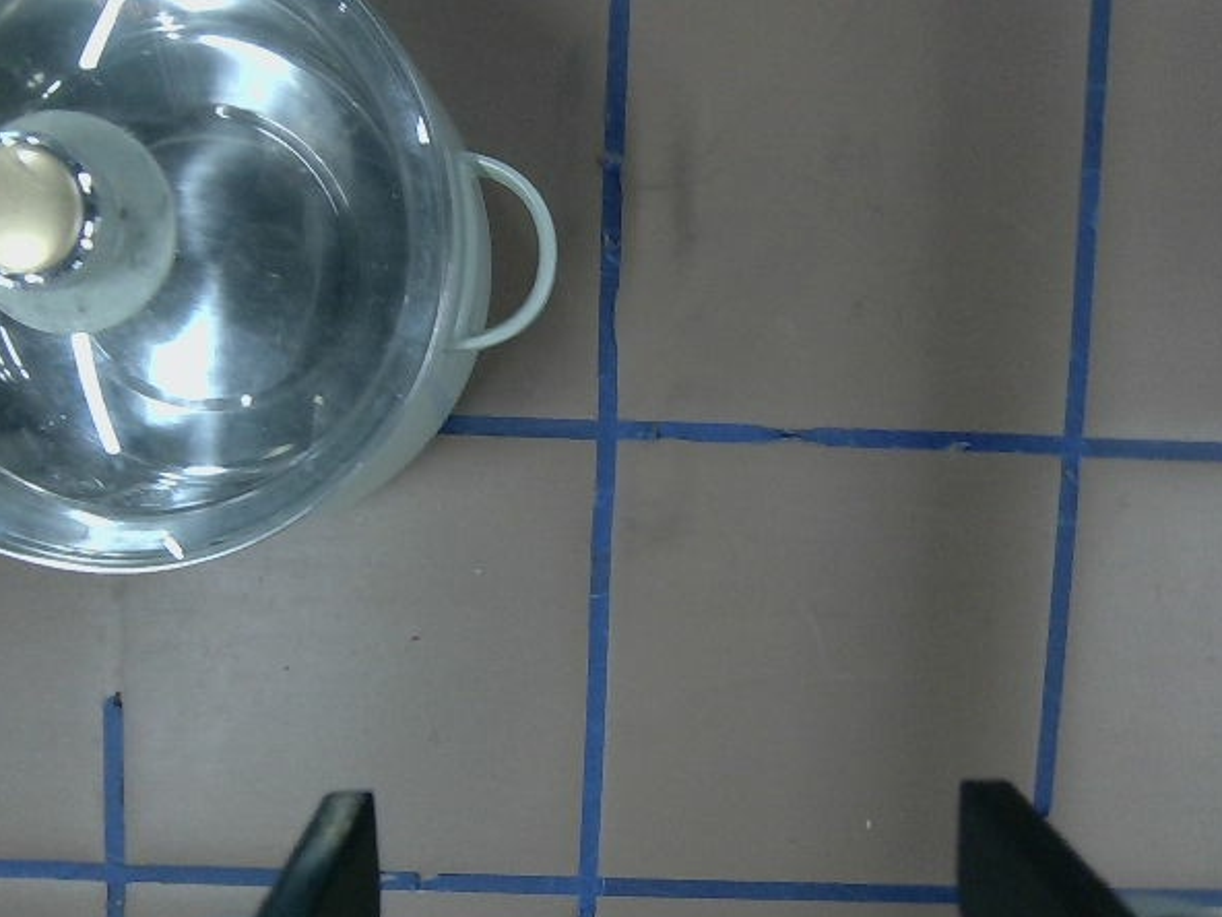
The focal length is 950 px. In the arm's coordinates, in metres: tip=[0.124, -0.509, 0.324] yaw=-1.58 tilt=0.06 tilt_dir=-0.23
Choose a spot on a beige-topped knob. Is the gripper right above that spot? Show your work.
Beige-topped knob: pixel (19, 207)
Where the gripper would land: (609, 553)
Offset right in the picture ~ -0.175 m
Offset up in the picture ~ 0.131 m
Picture right, in the arm's axes = (cos(yaw), sin(yaw)) = (cos(-1.58), sin(-1.58)) = (-0.009, -1.000)
Picture up, in the arm's axes = (-sin(yaw), cos(yaw)) = (1.000, -0.009)
Move = offset right * picture right + offset up * picture up = -0.175 * (-0.009, -1.000) + 0.131 * (1.000, -0.009) = (0.133, 0.174) m
Target = tip + move = (0.124, -0.509) + (0.133, 0.174) = (0.257, -0.335) m
Length of the move = sqrt(0.133**2 + 0.174**2) = 0.219 m
Lined up (within 0.02 m)? 0.219 >= 0.02, so no
